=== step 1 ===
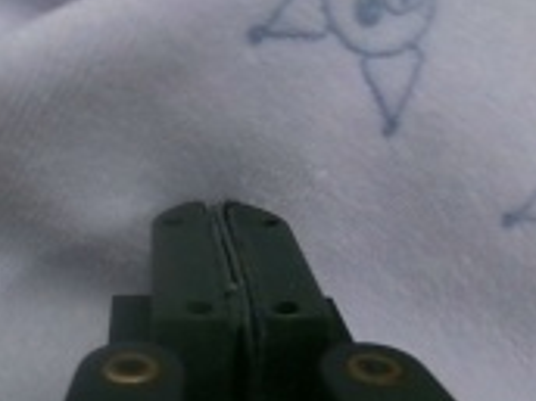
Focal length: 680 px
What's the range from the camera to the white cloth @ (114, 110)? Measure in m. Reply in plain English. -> Relative to the camera, the white cloth @ (114, 110) sits at a depth of 0.100 metres.
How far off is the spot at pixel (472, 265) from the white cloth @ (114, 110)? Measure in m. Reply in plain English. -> Measured point to point, the white cloth @ (114, 110) and the spot at pixel (472, 265) are 0.069 metres apart.
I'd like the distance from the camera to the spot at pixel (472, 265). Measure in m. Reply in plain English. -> The camera is separated from the spot at pixel (472, 265) by 0.126 metres.
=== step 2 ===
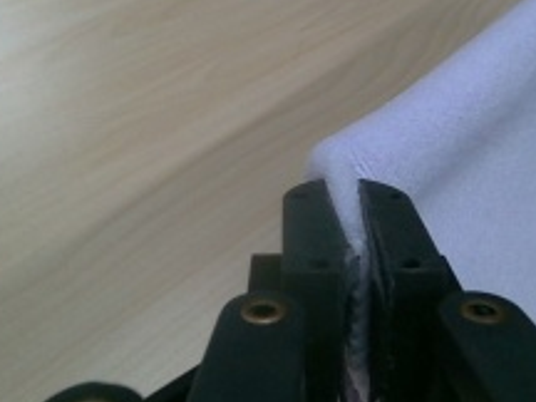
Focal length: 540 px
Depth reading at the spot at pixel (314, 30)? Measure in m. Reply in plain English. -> The spot at pixel (314, 30) has a depth from the camera of 0.412 metres.
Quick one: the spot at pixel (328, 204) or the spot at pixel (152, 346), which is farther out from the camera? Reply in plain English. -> Of the spot at pixel (152, 346) and the spot at pixel (328, 204), the one farther from the camera is the spot at pixel (152, 346).
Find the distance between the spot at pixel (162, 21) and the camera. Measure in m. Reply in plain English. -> Measured from the camera, the spot at pixel (162, 21) is 0.380 metres away.
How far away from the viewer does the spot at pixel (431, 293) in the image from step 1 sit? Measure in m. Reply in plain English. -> The image puts the spot at pixel (431, 293) in the image from step 1 at a depth of 0.122 metres.
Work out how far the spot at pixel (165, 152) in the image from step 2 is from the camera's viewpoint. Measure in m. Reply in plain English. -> The camera is separated from the spot at pixel (165, 152) in the image from step 2 by 0.303 metres.
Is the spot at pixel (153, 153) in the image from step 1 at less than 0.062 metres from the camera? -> no
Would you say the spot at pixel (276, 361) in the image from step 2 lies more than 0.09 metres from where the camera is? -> no
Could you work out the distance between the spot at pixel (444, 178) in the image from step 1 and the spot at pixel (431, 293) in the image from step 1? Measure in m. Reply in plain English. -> The distance from the spot at pixel (444, 178) in the image from step 1 to the spot at pixel (431, 293) in the image from step 1 is 0.021 metres.
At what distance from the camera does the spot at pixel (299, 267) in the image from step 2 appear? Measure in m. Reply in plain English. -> From the lens, the spot at pixel (299, 267) in the image from step 2 is about 0.078 metres away.
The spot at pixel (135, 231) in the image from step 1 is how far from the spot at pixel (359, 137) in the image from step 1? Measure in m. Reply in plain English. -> The spot at pixel (359, 137) in the image from step 1 and the spot at pixel (135, 231) in the image from step 1 sit about 0.047 metres from each other.
